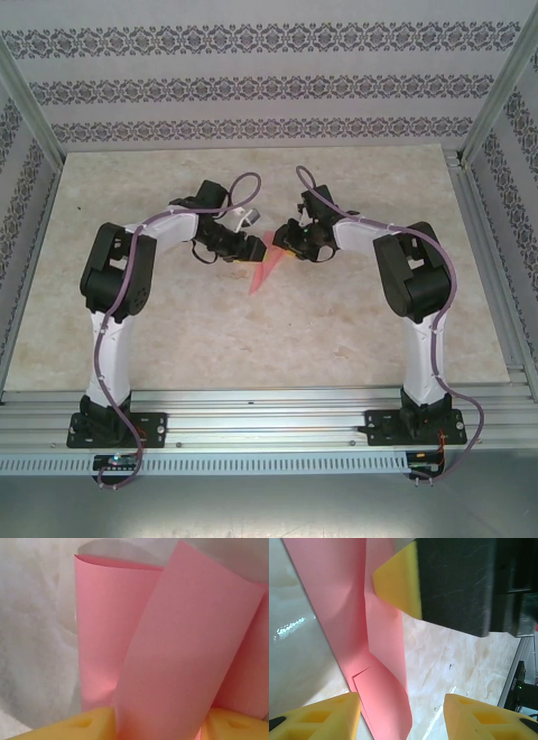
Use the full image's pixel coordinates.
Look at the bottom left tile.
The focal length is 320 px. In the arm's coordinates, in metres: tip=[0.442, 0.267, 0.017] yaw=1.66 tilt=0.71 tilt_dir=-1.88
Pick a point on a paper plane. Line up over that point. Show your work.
Paper plane: pixel (184, 630)
Where the gripper would land: (161, 721)
Error right in the image ≈ 0.010 m
Error up in the image ≈ 0.031 m
Image right, in the arm's axes = (cos(yaw), sin(yaw)) = (cos(1.66), sin(1.66)) = (-0.089, 0.996)
Image up, in the arm's axes = (-sin(yaw), cos(yaw)) = (-0.996, -0.089)
Move = error right × image right + error up × image up = 0.010 × (-0.089, 0.996) + 0.031 × (-0.996, -0.089) = (-0.032, 0.007) m
New position = tip + move = (0.442, 0.267) + (-0.032, 0.007) = (0.410, 0.274) m
Length of the move = √((-0.032)² + 0.007²) = 0.033 m
Lined up to begin with (within 0.02 m)? 0.033 ≥ 0.02, so no
